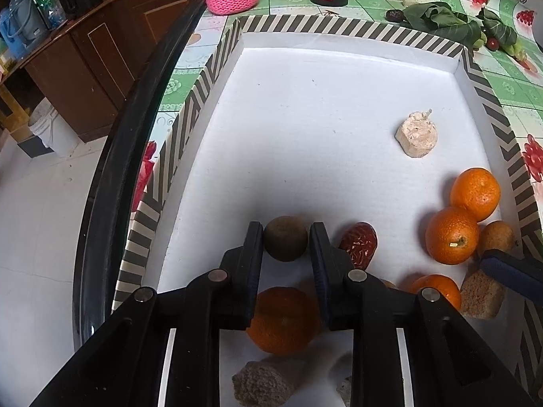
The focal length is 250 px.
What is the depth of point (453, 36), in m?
0.22
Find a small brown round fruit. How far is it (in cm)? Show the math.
Location: (286, 238)
Edge pixels: (284, 262), (287, 216)
Size in the image = √((287 - 284)² + (262 - 216)²) = 46 px
Real size ≈ 2.2 cm
Distance = focal length × real size / size in the image = 250 × 2.2 / 46 = 12.0 cm
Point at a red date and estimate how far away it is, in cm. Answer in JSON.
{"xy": [359, 243], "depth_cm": 11.0}
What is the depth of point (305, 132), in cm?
16.2
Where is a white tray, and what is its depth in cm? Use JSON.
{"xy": [327, 120], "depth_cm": 16.6}
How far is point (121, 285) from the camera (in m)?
0.09
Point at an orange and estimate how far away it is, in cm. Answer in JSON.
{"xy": [282, 319], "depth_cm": 8.6}
